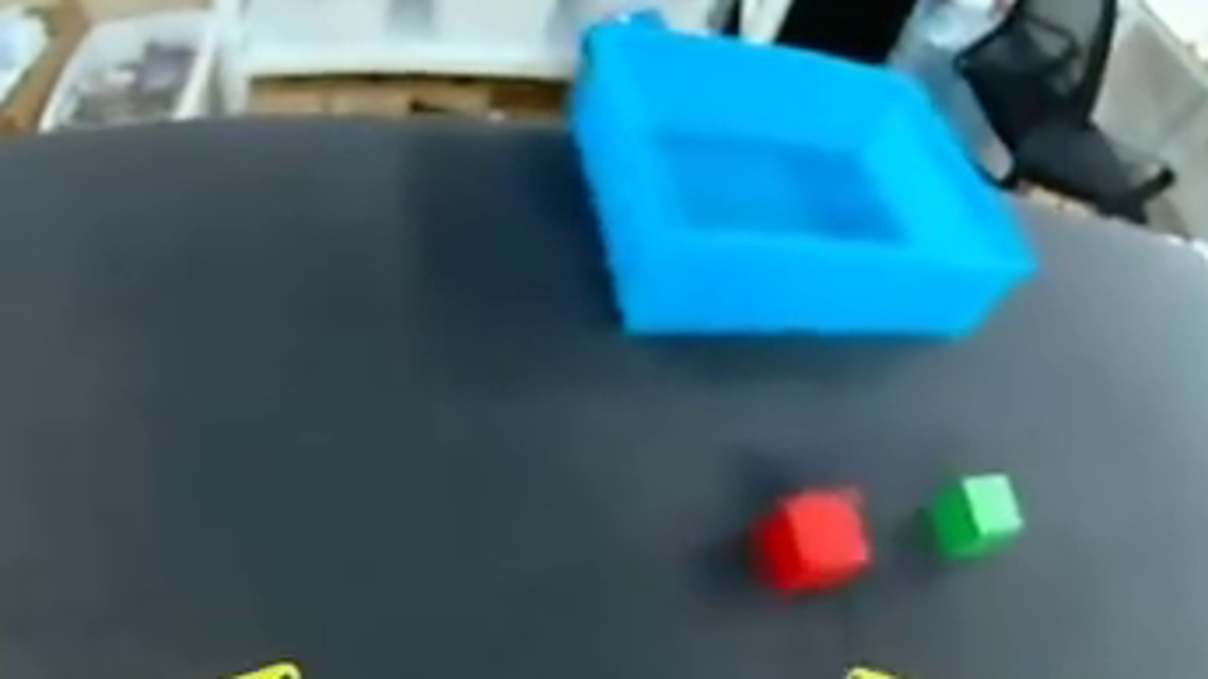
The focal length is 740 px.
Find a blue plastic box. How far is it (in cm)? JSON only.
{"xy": [786, 190], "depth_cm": 42.9}
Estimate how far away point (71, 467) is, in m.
0.245
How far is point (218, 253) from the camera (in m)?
0.314
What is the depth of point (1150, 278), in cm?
53.3
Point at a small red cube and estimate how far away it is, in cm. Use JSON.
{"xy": [814, 533], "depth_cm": 27.7}
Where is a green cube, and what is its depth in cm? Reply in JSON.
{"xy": [978, 516], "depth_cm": 30.1}
